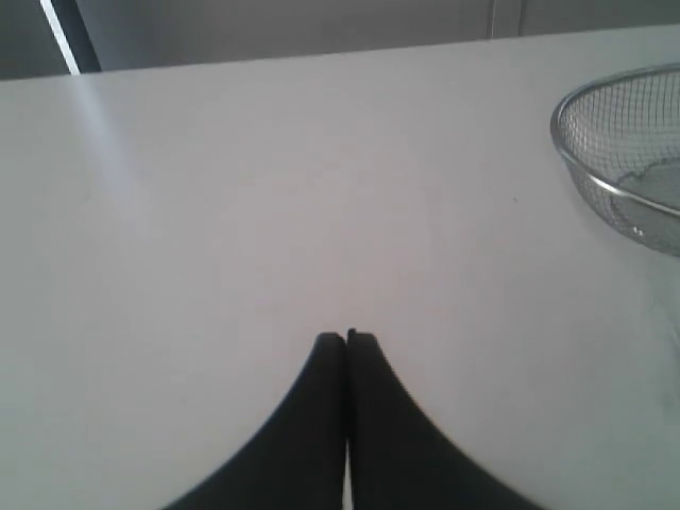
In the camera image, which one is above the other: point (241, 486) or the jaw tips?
In the camera image, the jaw tips are above point (241, 486).
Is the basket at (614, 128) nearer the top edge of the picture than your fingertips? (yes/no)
Yes.
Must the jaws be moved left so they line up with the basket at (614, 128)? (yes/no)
No
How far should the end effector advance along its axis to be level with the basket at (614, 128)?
About 35.6 cm along the axis.
